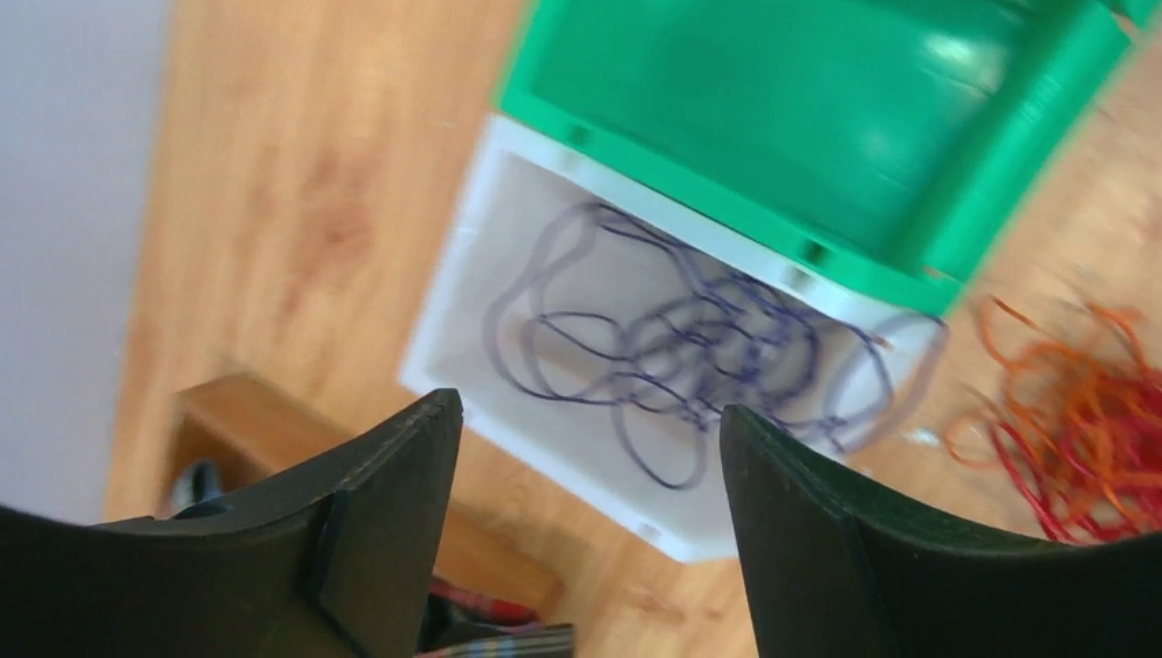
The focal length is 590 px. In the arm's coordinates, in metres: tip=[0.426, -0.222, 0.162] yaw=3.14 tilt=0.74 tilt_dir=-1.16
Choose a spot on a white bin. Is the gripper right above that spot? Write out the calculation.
White bin: pixel (631, 274)
Spot straight below the gripper: (696, 318)
Gap right in the image ≈ -0.033 m
Gap up in the image ≈ 0.019 m
Image right, in the arm's axes = (cos(yaw), sin(yaw)) = (cos(3.14), sin(3.14)) = (-1.000, 0.002)
Image up, in the arm's axes = (-sin(yaw), cos(yaw)) = (-0.002, -1.000)
Move = gap right × image right + gap up × image up = -0.033 × (-1.000, 0.002) + 0.019 × (-0.002, -1.000) = (0.033, -0.019) m
Goal = tip + move = (0.426, -0.222) + (0.033, -0.019) = (0.459, -0.241) m
Length of the move = √(0.033² + (-0.019)²) = 0.038 m
Lined up (within 0.02 m)? 0.038 ≥ 0.02, so no
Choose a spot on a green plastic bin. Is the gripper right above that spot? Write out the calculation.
Green plastic bin: pixel (848, 124)
Spot straight below the gripper: (696, 318)
Gap right in the image ≈ 0.060 m
Gap up in the image ≈ 0.086 m
Image right, in the arm's axes = (cos(yaw), sin(yaw)) = (cos(3.14), sin(3.14)) = (-1.000, 0.002)
Image up, in the arm's axes = (-sin(yaw), cos(yaw)) = (-0.002, -1.000)
Move = gap right × image right + gap up × image up = 0.060 × (-1.000, 0.002) + 0.086 × (-0.002, -1.000) = (-0.060, -0.086) m
Goal = tip + move = (0.426, -0.222) + (-0.060, -0.086) = (0.366, -0.308) m
Length of the move = √((-0.060)² + (-0.086)²) = 0.105 m
Lined up (within 0.02 m)? 0.105 ≥ 0.02, so no
